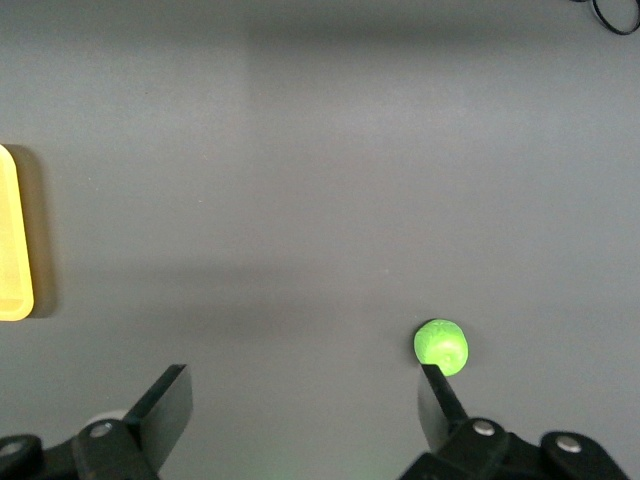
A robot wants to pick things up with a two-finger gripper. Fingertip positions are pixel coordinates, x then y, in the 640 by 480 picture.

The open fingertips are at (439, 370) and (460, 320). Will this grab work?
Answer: Yes

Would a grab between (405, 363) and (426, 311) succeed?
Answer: No

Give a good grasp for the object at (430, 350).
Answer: [[411, 341], [470, 351]]

